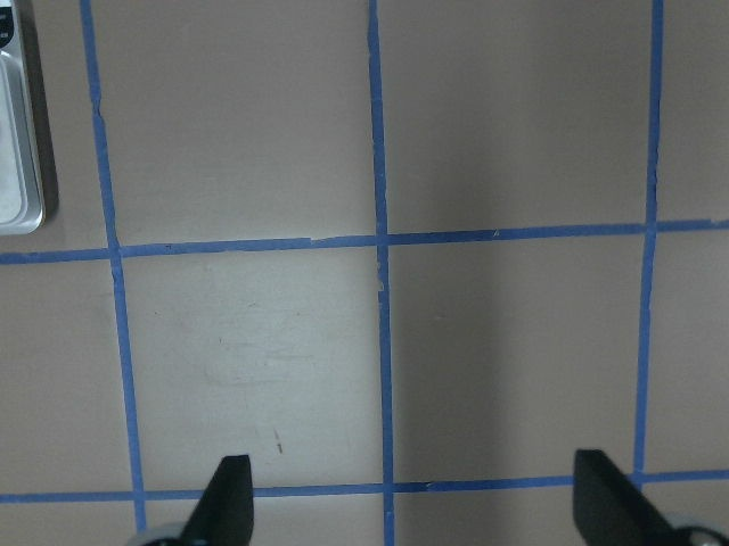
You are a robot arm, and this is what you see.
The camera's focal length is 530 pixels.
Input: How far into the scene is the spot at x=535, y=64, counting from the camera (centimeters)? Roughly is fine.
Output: Estimated at 45 centimeters.
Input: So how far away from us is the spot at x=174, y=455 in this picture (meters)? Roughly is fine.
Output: I'd estimate 0.50 meters.
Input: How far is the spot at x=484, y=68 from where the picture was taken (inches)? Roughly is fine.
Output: Around 18 inches.
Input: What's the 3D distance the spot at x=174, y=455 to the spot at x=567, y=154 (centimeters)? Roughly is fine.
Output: About 46 centimeters.
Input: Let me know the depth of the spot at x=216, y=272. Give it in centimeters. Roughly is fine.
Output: Roughly 48 centimeters from the viewpoint.
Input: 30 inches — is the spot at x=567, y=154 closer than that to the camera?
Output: yes
